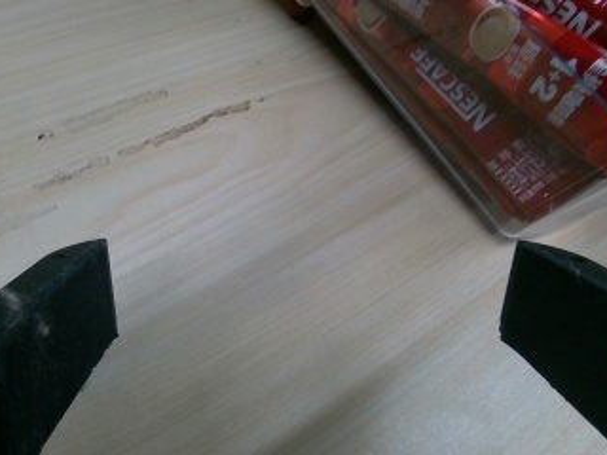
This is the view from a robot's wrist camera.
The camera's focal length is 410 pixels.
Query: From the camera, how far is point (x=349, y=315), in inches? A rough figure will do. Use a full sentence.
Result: The camera sees point (x=349, y=315) at a depth of 6 in.
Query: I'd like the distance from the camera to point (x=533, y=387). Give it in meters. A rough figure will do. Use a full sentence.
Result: The estimated depth of point (x=533, y=387) from the camera is 0.14 m.
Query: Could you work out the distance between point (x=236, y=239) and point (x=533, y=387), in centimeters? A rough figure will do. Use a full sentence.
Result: Point (x=236, y=239) and point (x=533, y=387) sit about 11 cm from each other.
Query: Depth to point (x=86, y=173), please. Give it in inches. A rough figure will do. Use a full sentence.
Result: Point (x=86, y=173) appears at a camera distance of 6 in.
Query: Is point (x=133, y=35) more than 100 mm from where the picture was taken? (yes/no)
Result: Yes.
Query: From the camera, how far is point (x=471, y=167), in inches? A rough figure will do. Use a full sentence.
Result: From the lens, point (x=471, y=167) is about 6 in away.
